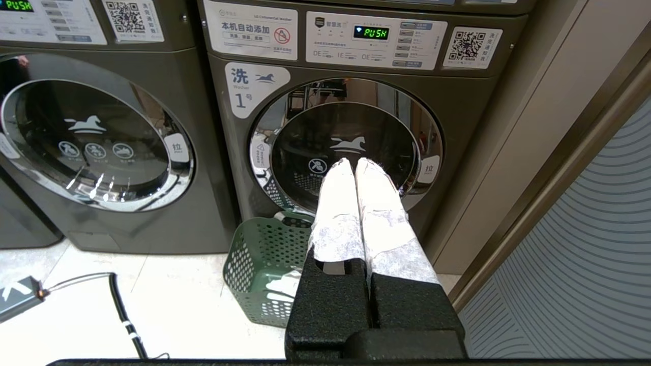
Which is nearer in depth, the surface at (160, 338) or the surface at (605, 243)? surface at (605, 243)
Which is nearer in depth, the surface at (75, 341) or the surface at (532, 302)? surface at (532, 302)
Which is nearer in depth, the surface at (612, 320) or the surface at (284, 173)? surface at (612, 320)
Estimate the camera's range to the surface at (43, 285). [inches] 47.4
From the surface at (532, 302), how far is the surface at (284, 173) in inches? 26.2
